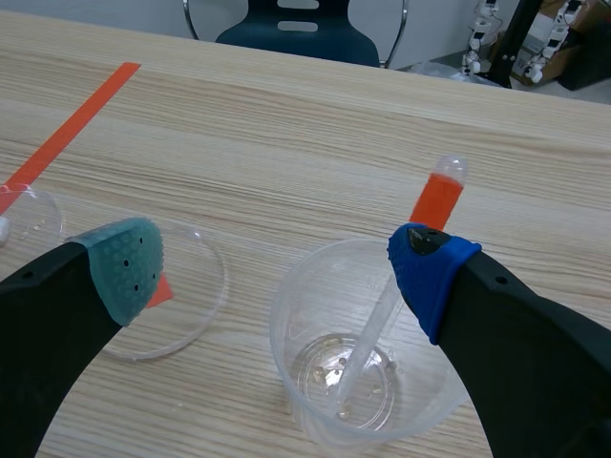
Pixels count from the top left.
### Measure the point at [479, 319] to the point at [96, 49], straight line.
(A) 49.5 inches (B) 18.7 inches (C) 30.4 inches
B

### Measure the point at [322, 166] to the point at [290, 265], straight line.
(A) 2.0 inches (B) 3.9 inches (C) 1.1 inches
B

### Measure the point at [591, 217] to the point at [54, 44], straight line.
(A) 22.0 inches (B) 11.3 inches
A

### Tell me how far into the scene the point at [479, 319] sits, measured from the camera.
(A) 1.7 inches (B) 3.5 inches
B

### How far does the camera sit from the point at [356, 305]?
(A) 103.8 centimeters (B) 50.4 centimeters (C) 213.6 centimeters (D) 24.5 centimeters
D

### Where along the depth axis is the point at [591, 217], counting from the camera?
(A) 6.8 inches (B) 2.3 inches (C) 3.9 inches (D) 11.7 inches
D

